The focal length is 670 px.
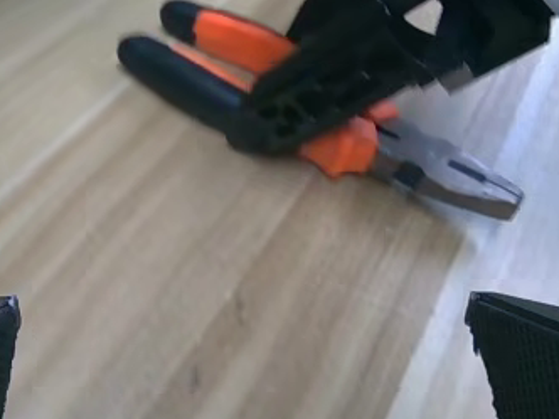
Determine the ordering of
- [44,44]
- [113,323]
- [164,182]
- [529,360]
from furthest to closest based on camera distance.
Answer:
[44,44] → [164,182] → [113,323] → [529,360]

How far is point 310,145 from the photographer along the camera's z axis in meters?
0.245

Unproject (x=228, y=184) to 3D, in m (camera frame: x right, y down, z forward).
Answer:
(-0.019, -0.009, 0.238)

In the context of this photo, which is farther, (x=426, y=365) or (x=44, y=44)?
(x=44, y=44)

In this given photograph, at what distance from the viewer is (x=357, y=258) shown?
232 millimetres

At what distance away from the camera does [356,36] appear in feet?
0.640

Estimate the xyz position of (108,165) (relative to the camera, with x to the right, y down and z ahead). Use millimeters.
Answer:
(-60, -15, 229)

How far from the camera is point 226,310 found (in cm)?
20.4

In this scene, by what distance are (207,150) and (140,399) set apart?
10.2 centimetres

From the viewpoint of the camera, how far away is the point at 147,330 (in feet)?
0.628

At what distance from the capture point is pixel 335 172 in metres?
0.249

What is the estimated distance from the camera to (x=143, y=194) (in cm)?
22.5

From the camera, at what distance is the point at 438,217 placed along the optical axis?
10.05 inches

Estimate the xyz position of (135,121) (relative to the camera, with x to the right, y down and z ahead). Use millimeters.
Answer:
(-54, -33, 246)

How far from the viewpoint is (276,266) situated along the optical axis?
220 millimetres

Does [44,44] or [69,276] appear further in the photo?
[44,44]

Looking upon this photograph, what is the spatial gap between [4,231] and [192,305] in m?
0.064

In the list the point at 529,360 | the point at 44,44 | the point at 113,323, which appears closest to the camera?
the point at 529,360

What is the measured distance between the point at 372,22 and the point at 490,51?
34 mm

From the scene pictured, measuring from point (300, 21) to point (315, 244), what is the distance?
0.096 metres

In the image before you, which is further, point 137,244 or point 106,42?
point 106,42

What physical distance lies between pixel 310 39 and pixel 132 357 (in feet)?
0.370

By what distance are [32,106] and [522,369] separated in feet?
0.656
